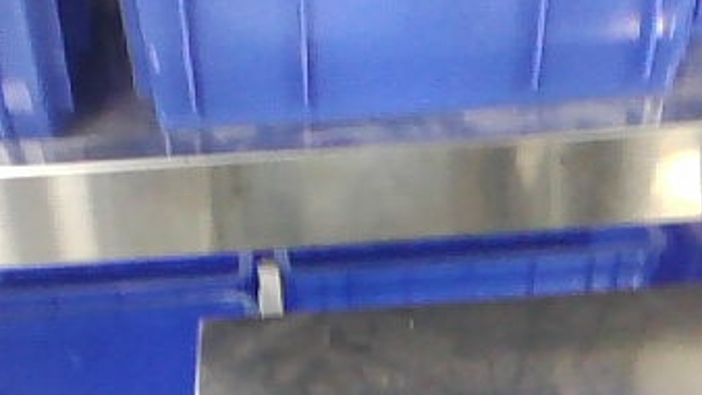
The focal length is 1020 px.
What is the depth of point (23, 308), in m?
1.122
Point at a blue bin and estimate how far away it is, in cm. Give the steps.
Location: (275, 9)
Edges: (123, 11), (692, 11)
Size in pixels = 692 − 123 = 569 px
Physical size ≈ 32.4 cm
Distance = focal length × physical size ÷ size in pixels = 1020 × 32.4 ÷ 569 = 58.1 cm
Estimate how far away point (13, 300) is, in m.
1.131
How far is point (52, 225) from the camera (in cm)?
56.6
